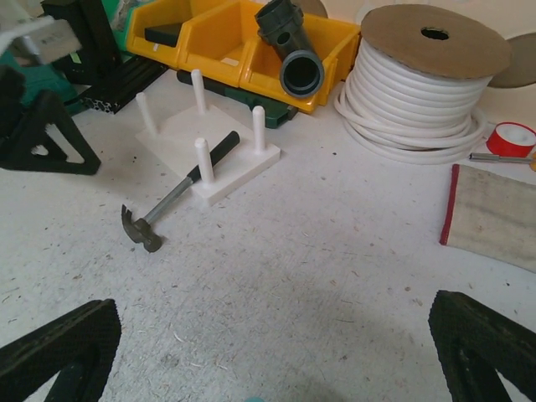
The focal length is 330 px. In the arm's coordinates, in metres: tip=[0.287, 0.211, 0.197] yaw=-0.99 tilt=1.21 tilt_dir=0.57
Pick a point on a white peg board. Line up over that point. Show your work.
White peg board: pixel (188, 136)
Going straight down, the gripper lands: below the picture
Gap right in the picture ≈ -0.102 m
Gap up in the picture ≈ 0.304 m
Picture right, in the arm's axes = (cos(yaw), sin(yaw)) = (cos(-0.99), sin(-0.99)) = (0.549, -0.836)
Picture up, in the arm's axes = (-sin(yaw), cos(yaw)) = (0.836, 0.549)
Move = gap right × picture right + gap up × picture up = -0.102 × (0.549, -0.836) + 0.304 × (0.836, 0.549) = (0.198, 0.252) m
Target = tip + move = (0.287, 0.211) + (0.198, 0.252) = (0.485, 0.463) m
Distance to move = √(0.198² + 0.252²) = 0.320 m
Already lined up (within 0.02 m)? 0.320 ≥ 0.02, so no
